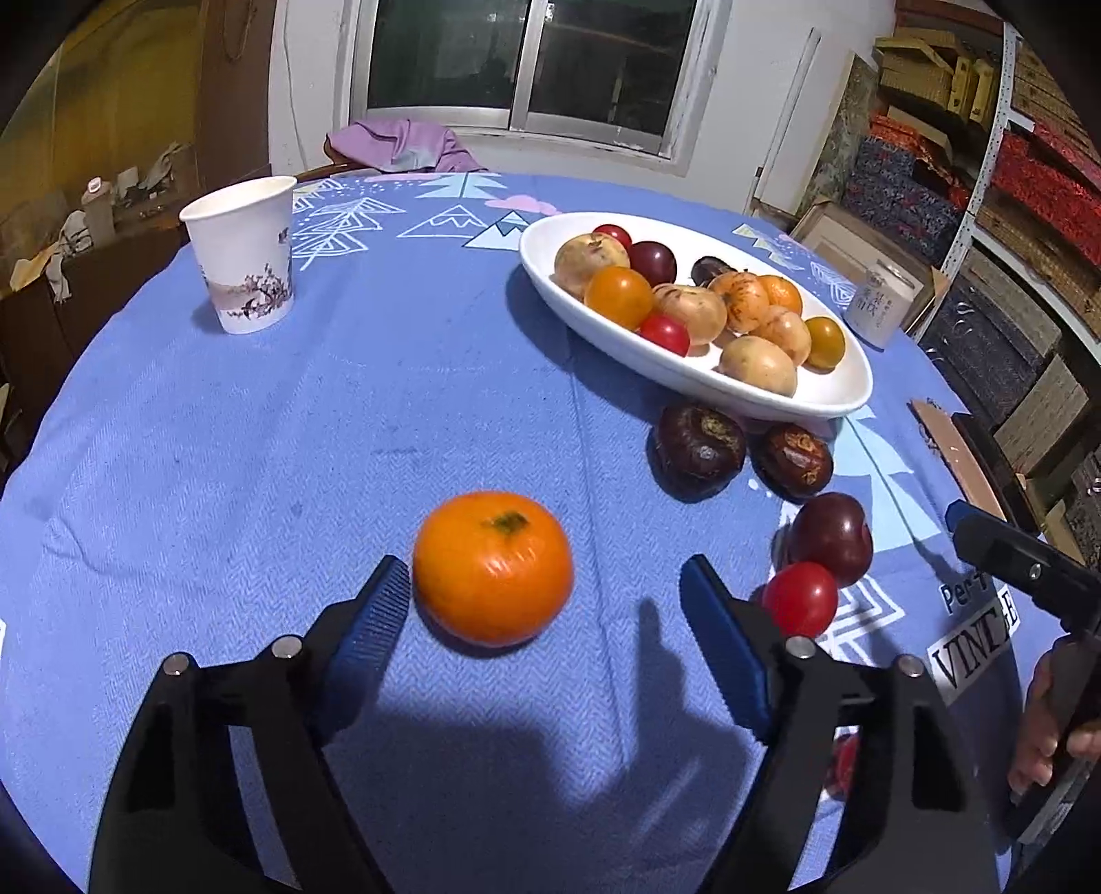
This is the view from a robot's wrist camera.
is the mandarin @ 493,568 thinner than 23 millimetres across Answer: nope
For this image, determine the depth of the counter @ 345,427. Give it in millimetres. Spell it out. Answer: one hundred sixty-six millimetres
Which one is less deep in the scene, the cup @ 245,265 or the plum @ 830,530? Answer: the plum
